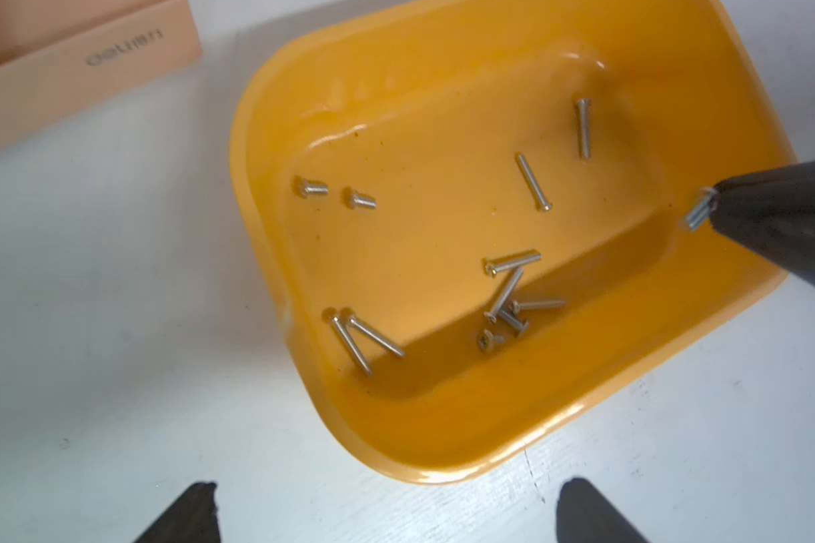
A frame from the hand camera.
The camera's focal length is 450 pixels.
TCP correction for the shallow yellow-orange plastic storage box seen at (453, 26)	Right 2.7 cm and up 8.0 cm.
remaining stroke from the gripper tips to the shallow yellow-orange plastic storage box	15.6 cm.
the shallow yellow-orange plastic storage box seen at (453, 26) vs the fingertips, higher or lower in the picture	Higher.
